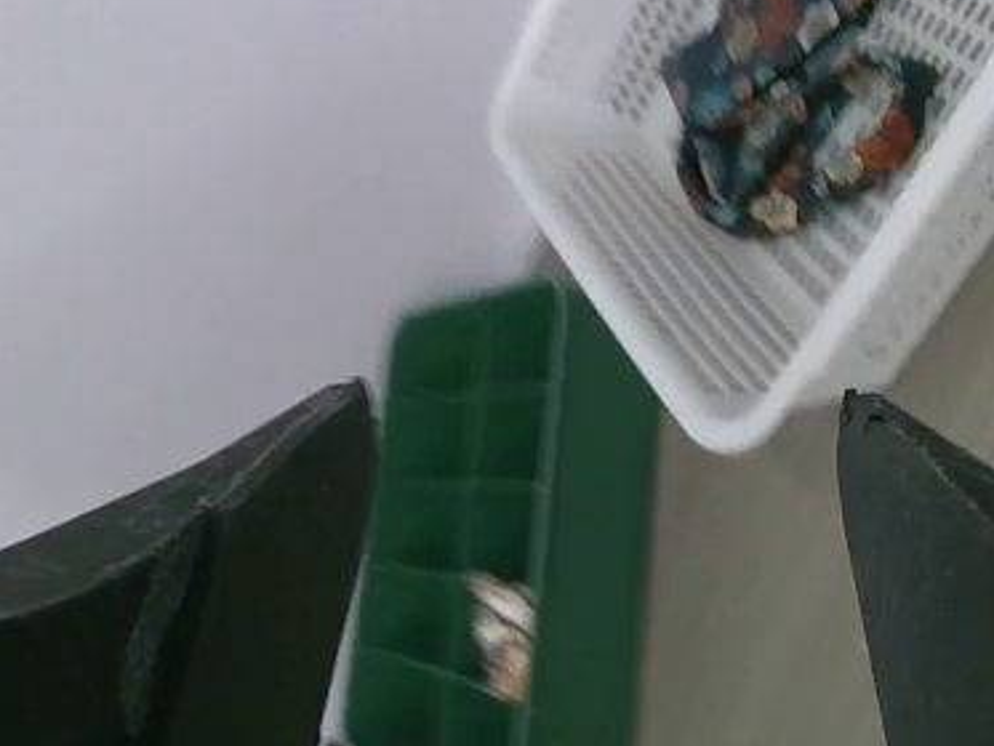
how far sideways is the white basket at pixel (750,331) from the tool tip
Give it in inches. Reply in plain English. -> Lining my fingers up with the white basket at pixel (750,331) takes a sideways move of 2.7 in to the right.
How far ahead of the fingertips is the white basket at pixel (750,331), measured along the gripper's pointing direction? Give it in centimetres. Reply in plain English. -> The approach depth from the fingertips to the white basket at pixel (750,331) is about 25.4 cm.
